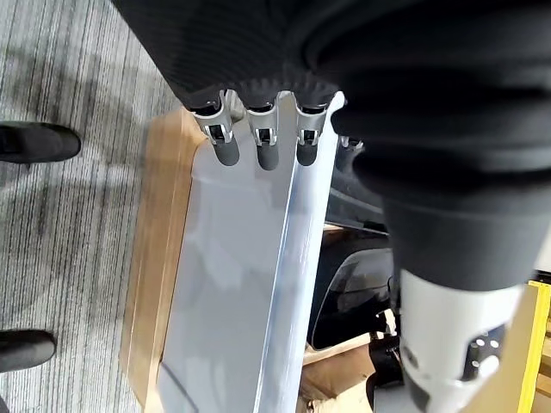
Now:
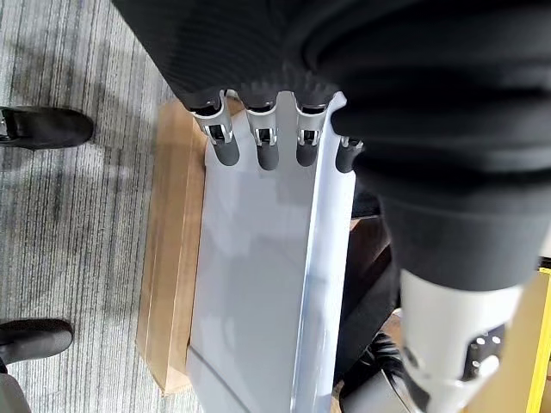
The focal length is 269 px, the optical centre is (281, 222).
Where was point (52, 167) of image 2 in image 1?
[38, 180]
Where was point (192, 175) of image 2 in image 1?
[178, 191]
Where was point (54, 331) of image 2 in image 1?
[36, 342]
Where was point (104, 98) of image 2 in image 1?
[93, 112]
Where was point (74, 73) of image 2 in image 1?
[63, 88]
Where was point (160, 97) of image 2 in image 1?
[150, 111]
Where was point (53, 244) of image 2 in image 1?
[37, 258]
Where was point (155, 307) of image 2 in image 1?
[138, 322]
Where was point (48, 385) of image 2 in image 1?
[29, 399]
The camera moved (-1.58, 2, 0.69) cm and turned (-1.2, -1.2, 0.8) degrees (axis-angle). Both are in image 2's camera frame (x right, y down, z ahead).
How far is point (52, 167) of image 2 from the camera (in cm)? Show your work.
In image 1: (38, 180)
Lens distortion: small
Without the rotation = (38, 180) rotated by (1.2, 1.2, -0.8) degrees = (47, 178)
Parallax in y = 178 − 167 = 11 px
Pixels from centre = 178 − 222 = -44 px
Depth = (focal length × move down − pixels from centre × move ahead) ÷ parallax = (269 × 2 − (-44) × 0.69) ÷ 11 = (538 − (-30.36)) ÷ 11 = 568.36 ÷ 11 = 51.7 cm
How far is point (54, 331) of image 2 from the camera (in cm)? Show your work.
In image 1: (36, 342)
Lens distortion: small
Without the rotation = (36, 342) rotated by (1.2, 1.2, -0.8) degrees = (50, 336)
Parallax in y = 336 − 331 = 5 px, too small to triangulate
Depth ≈ 51.7 cm
